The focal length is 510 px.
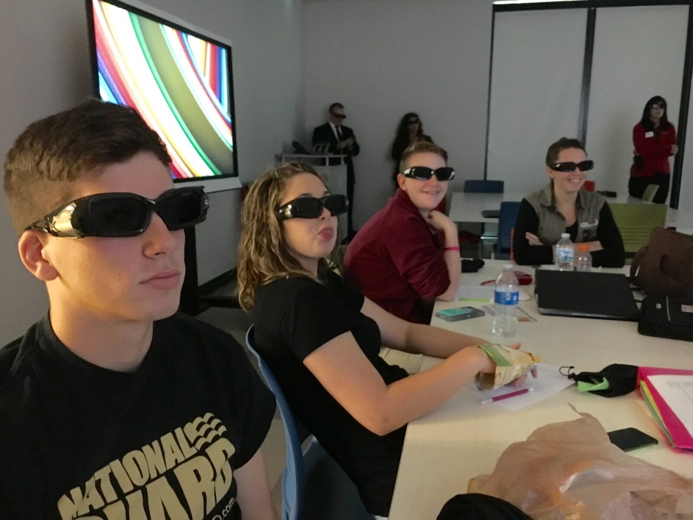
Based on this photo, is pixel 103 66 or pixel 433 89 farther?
pixel 433 89

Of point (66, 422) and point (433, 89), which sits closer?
point (66, 422)

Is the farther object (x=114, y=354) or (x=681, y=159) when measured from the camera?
(x=681, y=159)

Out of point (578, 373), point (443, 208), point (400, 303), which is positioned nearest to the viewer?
point (578, 373)

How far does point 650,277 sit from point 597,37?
581 cm

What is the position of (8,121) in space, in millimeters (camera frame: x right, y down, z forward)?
(-1601, -652, 2434)

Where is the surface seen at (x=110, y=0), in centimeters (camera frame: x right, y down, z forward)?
(-126, -139, 275)

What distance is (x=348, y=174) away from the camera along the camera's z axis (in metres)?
7.03

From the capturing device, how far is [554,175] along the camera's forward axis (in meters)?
2.70

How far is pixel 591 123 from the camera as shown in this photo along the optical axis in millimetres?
6723

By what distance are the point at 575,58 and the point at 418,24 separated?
2061 mm

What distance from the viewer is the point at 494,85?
268 inches

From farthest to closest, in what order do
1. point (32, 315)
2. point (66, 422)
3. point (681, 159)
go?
point (681, 159), point (32, 315), point (66, 422)

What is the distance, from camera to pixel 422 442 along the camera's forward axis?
1.03 meters

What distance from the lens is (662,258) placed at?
1838mm

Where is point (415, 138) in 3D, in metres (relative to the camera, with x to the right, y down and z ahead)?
(0.92, -1.62, 6.86)

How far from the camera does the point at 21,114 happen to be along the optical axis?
2523 mm

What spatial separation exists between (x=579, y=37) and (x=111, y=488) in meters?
7.39

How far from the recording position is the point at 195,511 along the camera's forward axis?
84 centimetres

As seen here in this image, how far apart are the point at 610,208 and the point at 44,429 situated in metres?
3.39

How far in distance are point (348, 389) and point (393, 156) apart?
621cm

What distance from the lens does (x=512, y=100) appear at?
22.4 feet

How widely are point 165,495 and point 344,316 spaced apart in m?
0.54
